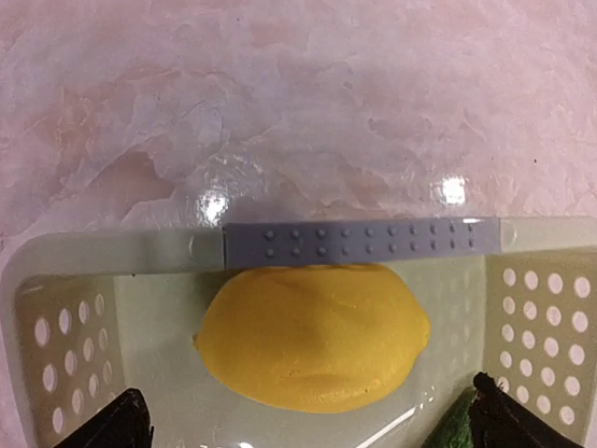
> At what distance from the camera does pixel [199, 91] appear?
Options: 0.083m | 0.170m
0.170m
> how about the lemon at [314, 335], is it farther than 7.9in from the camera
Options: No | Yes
No
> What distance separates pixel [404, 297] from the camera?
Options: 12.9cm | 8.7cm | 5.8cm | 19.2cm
12.9cm
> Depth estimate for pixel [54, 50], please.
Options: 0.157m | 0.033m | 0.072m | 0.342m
0.157m
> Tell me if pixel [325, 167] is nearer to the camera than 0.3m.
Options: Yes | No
Yes
